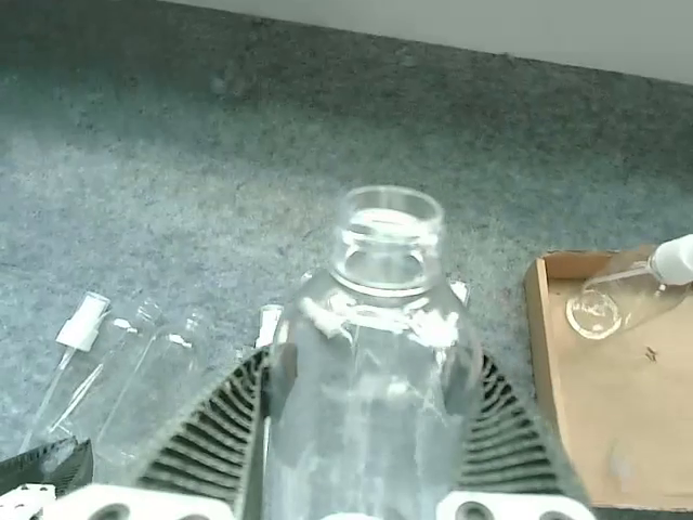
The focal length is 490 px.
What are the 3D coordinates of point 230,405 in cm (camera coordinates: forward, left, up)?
(10.0, 2.6, -3.0)

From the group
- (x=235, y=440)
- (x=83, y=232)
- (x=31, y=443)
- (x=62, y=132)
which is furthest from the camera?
(x=62, y=132)

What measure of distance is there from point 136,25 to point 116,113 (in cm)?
10.3

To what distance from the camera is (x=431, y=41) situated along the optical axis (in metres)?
0.451

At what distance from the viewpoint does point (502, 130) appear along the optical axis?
0.411m

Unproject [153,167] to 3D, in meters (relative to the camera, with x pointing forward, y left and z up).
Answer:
(0.416, 0.175, 0.079)

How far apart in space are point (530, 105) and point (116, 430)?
0.409 m

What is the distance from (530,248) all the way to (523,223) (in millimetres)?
21

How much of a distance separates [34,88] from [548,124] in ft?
1.533

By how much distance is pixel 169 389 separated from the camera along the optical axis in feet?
1.139

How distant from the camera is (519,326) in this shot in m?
0.351

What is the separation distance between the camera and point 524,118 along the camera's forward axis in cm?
41.4

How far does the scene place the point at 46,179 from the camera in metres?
0.418

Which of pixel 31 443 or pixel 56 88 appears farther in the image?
pixel 56 88

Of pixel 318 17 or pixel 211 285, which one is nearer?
pixel 211 285

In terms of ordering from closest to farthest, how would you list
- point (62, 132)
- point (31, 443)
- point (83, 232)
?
point (31, 443)
point (83, 232)
point (62, 132)

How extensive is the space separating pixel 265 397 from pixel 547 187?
1.118 feet

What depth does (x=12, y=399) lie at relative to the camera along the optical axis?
1.148 feet

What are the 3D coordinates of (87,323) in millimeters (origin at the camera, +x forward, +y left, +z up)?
(353, 195, -45)

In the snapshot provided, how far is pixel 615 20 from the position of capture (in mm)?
386

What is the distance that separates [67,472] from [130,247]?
0.546 ft

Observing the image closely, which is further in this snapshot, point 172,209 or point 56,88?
point 56,88

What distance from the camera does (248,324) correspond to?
0.362 m
